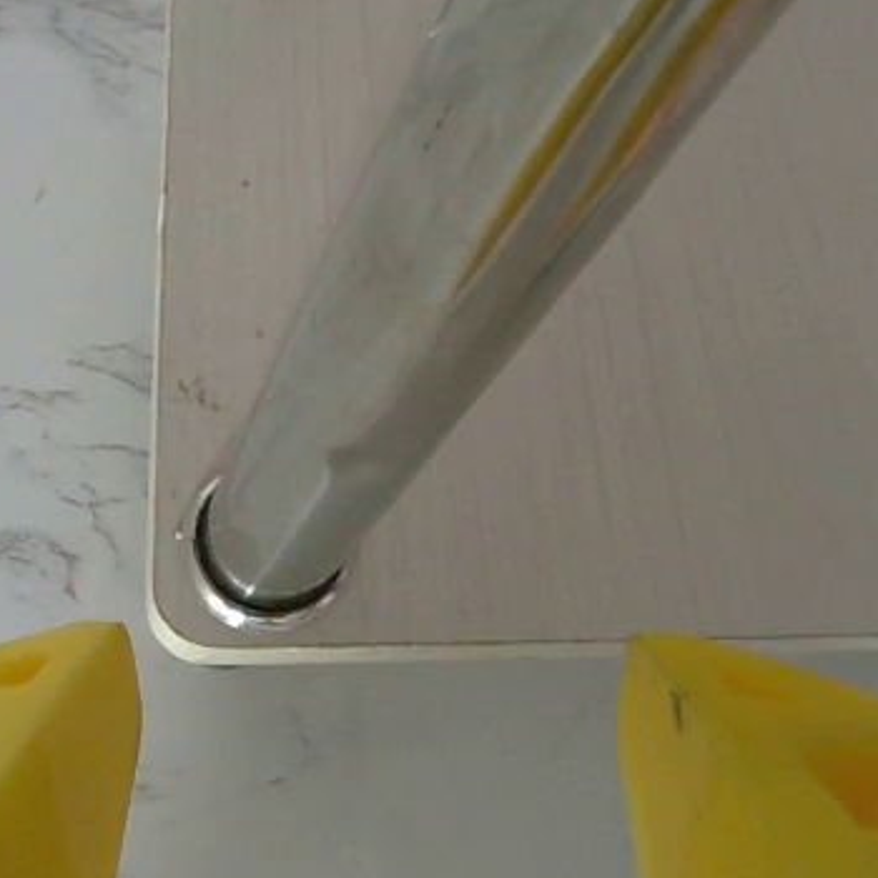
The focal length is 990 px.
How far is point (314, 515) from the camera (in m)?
0.13
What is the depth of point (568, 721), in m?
0.24
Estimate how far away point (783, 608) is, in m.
0.20
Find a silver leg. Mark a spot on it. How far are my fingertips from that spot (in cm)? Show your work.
Where the fingertips would meet: pixel (382, 681), depth ≈ 9.5 cm
Silver leg: pixel (472, 204), depth ≈ 7.3 cm
Ahead = object depth − fingertip depth = 7.3 − 9.5 = -2.2 cm
Right of the fingertips ≈ 0.6 cm
Down from the fingertips ≈ -4.2 cm
Distance = √(ahead² + right² + down²) = √((-2.2)² + 0.6² + (-4.2)²) = 4.8 cm
